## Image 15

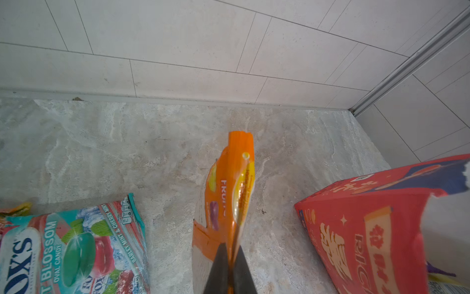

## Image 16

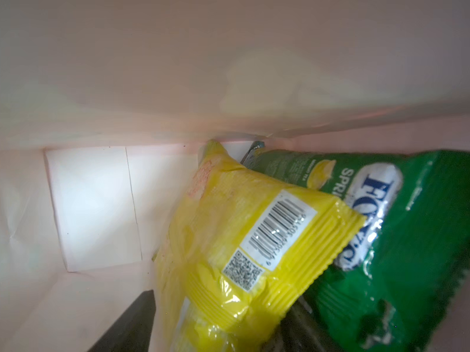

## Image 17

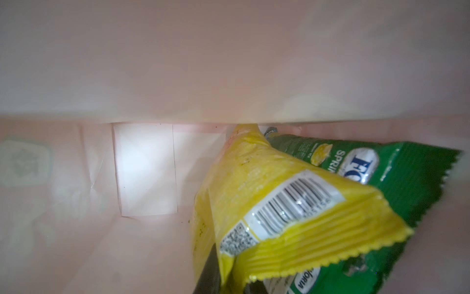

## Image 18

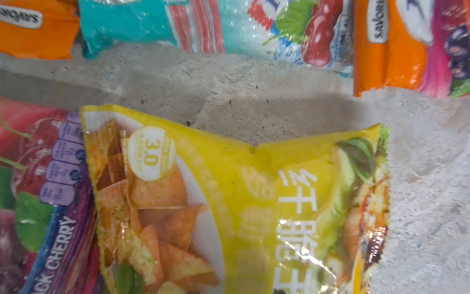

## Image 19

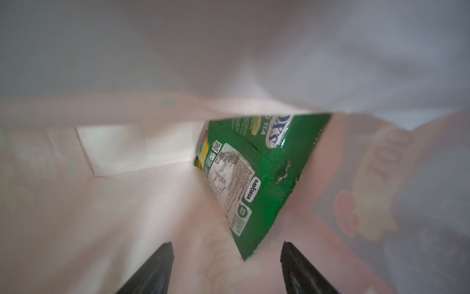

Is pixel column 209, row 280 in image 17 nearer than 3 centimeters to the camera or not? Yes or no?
no
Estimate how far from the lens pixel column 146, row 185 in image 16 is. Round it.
It's roughly 19 centimeters from the lens.
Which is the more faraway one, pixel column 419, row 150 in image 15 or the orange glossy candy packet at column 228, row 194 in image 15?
The more distant is pixel column 419, row 150 in image 15.
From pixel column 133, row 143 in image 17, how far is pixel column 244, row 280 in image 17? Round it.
Approximately 21 centimeters.
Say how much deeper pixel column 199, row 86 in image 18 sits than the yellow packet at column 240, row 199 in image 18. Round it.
Roughly 4 centimeters farther from the camera.
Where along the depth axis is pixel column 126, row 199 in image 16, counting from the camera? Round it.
The camera is 19 centimeters from pixel column 126, row 199 in image 16.
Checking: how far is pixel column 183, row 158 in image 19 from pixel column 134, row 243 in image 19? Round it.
Straight line: 12 centimeters.
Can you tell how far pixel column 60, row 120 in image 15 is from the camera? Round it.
Roughly 29 centimeters from the viewpoint.
